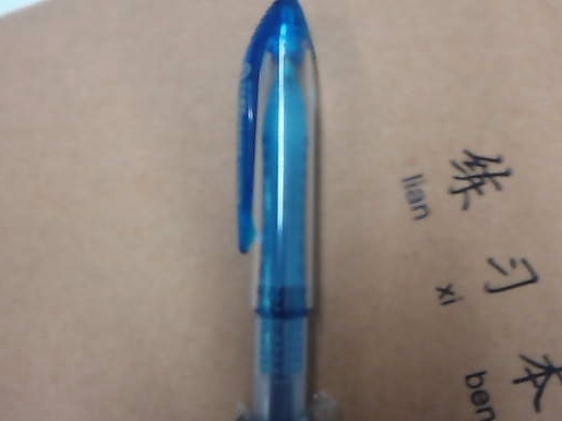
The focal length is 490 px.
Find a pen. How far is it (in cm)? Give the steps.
Position in the image: (279, 72)
Edges: (239, 244), (312, 246)
Size in pixels = √((312 - 239)² + (246 - 244)²) = 73 px
Real size ≈ 1.6 cm
Depth = focal length · real size / size in pixels = 490 · 1.6 / 73 = 10.7 cm
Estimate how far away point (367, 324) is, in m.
0.11
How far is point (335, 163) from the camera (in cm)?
11.1
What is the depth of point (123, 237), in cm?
11.5
